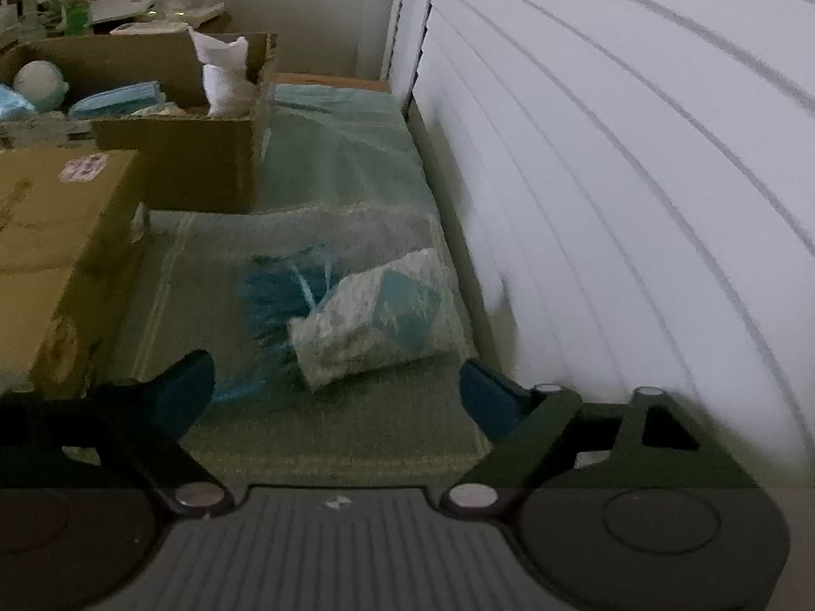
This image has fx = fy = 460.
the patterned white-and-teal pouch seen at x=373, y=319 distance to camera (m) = 0.179
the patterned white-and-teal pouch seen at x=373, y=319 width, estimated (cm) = 4.1
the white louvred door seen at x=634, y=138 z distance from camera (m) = 0.127
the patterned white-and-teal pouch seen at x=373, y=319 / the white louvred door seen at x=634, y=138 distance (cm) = 11.7
